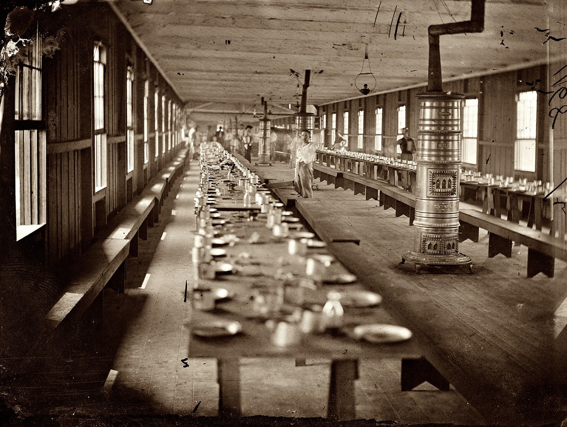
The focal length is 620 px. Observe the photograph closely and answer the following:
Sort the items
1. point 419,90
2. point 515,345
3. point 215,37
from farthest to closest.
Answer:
point 419,90, point 215,37, point 515,345

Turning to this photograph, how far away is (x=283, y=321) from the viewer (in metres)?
4.25

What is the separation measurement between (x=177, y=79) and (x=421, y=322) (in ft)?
50.6

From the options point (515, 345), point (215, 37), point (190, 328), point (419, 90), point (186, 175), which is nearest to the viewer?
point (190, 328)

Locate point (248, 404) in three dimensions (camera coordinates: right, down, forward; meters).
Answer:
(-0.21, 1.15, 3.73)

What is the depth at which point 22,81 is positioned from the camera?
3717mm

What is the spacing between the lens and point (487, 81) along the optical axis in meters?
12.9

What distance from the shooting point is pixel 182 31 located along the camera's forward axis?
967cm

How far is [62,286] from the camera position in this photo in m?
4.08

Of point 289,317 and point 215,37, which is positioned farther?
point 215,37

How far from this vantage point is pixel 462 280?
7102 millimetres

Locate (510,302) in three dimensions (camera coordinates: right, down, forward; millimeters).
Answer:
(2300, 899, 6277)

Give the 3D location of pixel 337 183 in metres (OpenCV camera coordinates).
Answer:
(1.50, -0.85, 17.31)

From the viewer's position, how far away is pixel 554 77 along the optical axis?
706 cm

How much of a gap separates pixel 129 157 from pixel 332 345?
6.77m

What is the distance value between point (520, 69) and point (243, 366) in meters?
10.1

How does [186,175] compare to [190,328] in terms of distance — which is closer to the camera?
[190,328]

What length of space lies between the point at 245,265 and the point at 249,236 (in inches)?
29.7

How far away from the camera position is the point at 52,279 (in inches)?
151

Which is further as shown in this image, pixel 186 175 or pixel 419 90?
pixel 186 175

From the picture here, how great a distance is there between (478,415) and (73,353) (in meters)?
2.36

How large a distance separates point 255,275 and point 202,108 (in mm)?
36140

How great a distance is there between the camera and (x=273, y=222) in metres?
5.64
